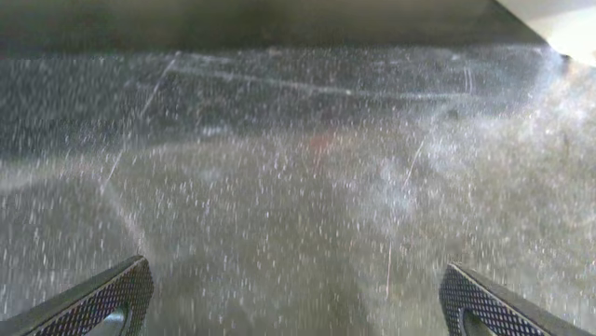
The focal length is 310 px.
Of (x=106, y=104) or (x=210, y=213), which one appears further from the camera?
(x=106, y=104)

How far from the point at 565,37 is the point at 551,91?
0.119 m

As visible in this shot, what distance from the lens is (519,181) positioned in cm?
22.9

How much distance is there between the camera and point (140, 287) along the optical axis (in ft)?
0.291

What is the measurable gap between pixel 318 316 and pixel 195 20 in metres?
0.267

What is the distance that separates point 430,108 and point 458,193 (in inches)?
3.44

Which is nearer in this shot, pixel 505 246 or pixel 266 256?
pixel 266 256

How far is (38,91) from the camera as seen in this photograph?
0.708 ft

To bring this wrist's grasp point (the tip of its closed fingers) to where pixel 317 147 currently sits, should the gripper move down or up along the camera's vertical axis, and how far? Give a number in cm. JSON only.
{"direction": "up", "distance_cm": 4.7}

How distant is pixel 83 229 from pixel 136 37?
6.94 inches

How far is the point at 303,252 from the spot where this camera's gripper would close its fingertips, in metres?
0.076

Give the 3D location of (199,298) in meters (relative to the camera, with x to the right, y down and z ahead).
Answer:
(-0.048, 0.063, 0.152)

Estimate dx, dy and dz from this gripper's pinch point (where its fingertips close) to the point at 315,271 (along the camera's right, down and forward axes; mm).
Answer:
(10, 25, 68)

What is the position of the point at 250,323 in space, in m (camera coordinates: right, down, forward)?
(-0.022, 0.074, 0.148)

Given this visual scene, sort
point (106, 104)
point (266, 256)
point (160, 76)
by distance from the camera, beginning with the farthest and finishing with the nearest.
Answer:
point (160, 76), point (106, 104), point (266, 256)

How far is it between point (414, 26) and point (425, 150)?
0.577ft

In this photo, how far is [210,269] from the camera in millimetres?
161

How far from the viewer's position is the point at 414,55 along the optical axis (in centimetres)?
31.1

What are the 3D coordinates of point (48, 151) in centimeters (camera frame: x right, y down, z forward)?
(-15.4, -1.2, 18.9)

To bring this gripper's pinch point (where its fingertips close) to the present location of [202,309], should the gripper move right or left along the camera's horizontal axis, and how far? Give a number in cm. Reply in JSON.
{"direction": "left", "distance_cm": 4.6}

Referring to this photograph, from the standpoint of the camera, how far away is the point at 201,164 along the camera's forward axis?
198 millimetres

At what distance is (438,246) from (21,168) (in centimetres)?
25.5

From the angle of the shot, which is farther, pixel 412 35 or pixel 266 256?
pixel 412 35

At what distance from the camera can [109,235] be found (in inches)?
6.45

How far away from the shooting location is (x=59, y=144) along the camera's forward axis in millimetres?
193

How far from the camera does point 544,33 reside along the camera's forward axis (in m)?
0.376

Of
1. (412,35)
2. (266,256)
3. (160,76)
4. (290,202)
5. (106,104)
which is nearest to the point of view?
(266,256)
